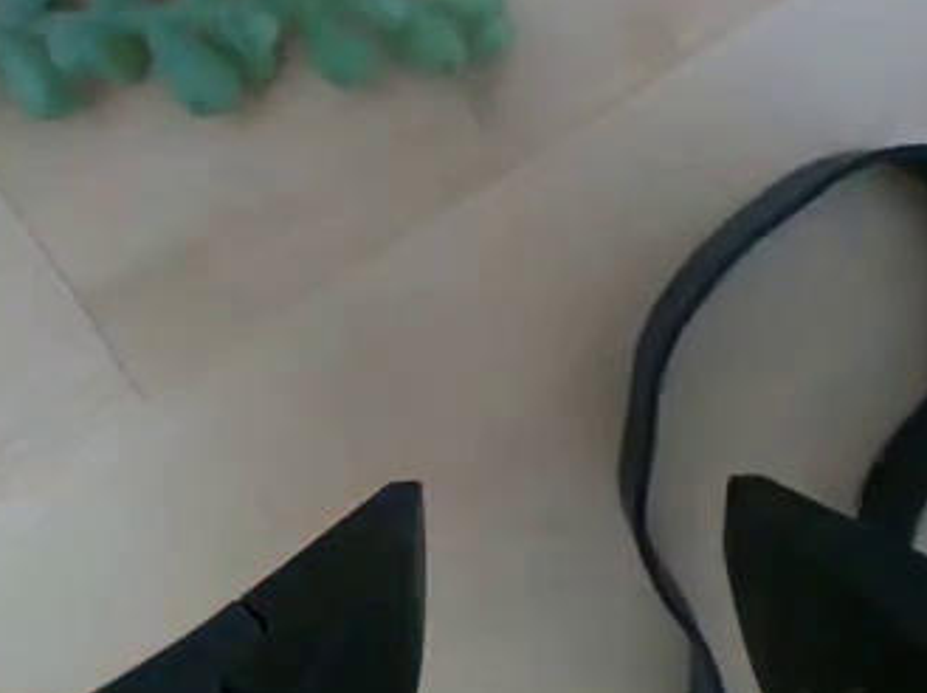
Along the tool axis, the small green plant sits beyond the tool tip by 0.9 inches.
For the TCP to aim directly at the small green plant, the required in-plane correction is 1.8 inches left and 2.1 inches up.
